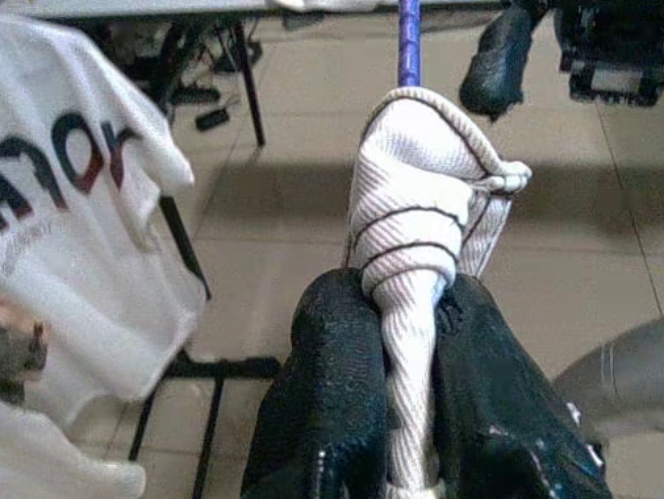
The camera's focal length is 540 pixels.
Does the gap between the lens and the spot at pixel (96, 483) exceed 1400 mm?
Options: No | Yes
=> No
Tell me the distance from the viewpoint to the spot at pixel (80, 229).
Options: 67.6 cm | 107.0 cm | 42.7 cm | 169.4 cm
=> 67.6 cm
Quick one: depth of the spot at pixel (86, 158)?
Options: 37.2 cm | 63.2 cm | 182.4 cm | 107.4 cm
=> 63.2 cm
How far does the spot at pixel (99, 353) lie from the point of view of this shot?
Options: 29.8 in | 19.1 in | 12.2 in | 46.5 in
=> 29.8 in
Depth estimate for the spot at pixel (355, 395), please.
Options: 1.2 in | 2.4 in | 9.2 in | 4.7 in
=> 2.4 in
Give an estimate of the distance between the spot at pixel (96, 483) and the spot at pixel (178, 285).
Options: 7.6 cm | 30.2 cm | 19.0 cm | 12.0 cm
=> 30.2 cm
